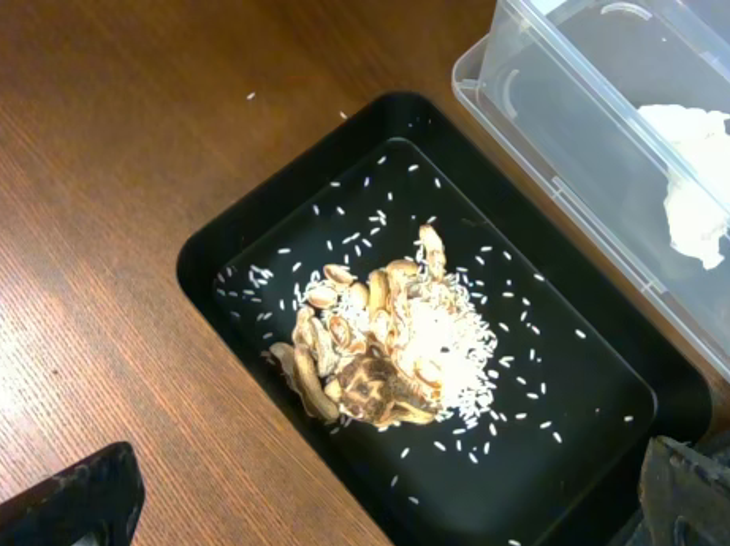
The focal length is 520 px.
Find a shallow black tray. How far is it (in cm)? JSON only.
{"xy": [543, 496], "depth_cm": 30.4}
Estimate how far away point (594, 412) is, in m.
0.319
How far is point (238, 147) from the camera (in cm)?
35.1
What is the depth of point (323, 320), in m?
0.320
